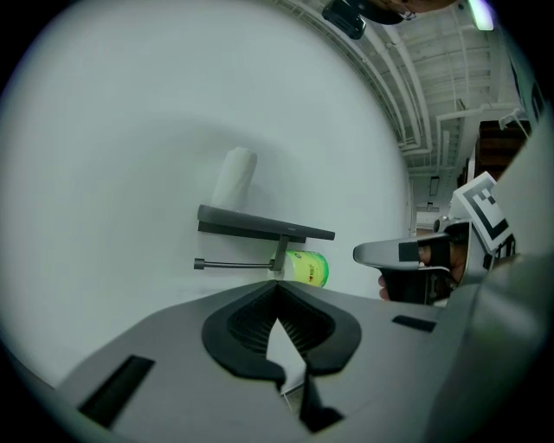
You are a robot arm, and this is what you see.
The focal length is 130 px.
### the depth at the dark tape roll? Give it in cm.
I don't see a dark tape roll.

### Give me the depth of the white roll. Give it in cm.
Depth: 18.8 centimetres.

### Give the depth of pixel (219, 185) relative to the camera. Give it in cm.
18.8 centimetres, roughly.

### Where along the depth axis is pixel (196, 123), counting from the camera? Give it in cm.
Around 19.8 centimetres.

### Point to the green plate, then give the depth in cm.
The camera can't see the green plate from here.

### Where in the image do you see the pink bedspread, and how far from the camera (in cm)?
I don't see any pink bedspread in this image.

